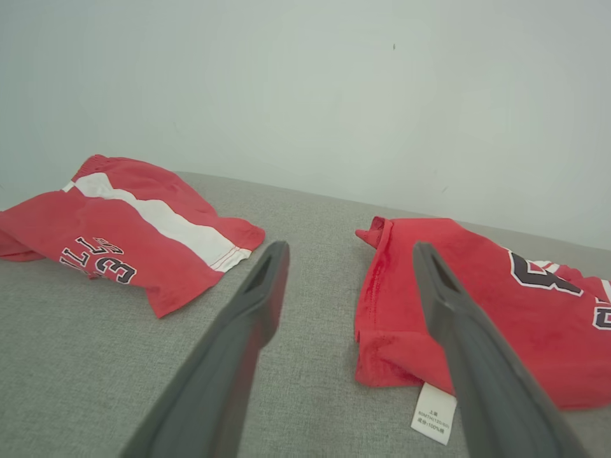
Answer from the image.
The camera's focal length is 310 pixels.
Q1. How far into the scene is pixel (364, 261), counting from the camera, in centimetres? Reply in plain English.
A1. Looking through the camera, pixel (364, 261) is about 32.8 cm away.

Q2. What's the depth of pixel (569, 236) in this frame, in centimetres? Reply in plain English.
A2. Pixel (569, 236) is at a depth of 66.3 cm.

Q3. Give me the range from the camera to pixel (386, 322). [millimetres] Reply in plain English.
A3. Along the camera's viewing axis, pixel (386, 322) is 251 mm out.

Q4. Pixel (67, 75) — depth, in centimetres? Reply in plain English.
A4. Pixel (67, 75) is at a depth of 64.8 cm.

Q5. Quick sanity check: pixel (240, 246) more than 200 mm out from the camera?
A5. Yes.

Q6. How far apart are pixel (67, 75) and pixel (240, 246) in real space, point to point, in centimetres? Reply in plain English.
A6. A straight line from pixel (67, 75) to pixel (240, 246) would be 61.4 cm long.

